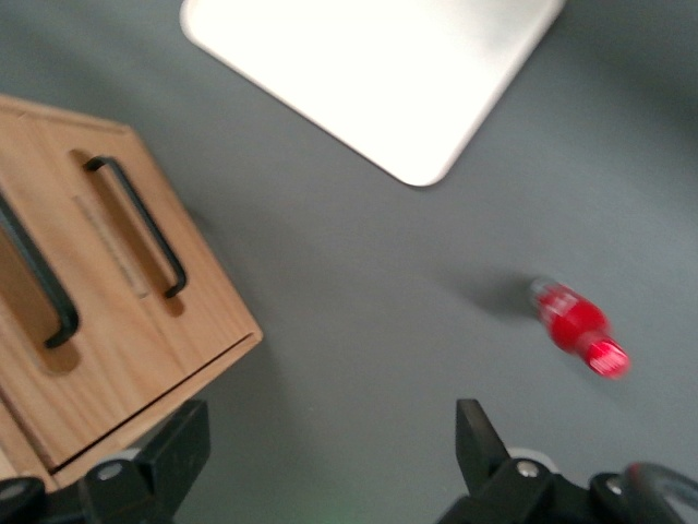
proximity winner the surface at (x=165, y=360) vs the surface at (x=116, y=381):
The surface at (x=116, y=381)
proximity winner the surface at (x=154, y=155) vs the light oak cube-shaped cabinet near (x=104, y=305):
The light oak cube-shaped cabinet near (x=104, y=305)
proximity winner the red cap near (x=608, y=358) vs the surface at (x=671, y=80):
The red cap near (x=608, y=358)
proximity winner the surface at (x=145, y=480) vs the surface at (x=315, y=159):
The surface at (x=145, y=480)
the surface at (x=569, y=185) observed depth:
18.5 in
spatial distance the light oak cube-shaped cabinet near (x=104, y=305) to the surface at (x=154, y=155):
10.6 in
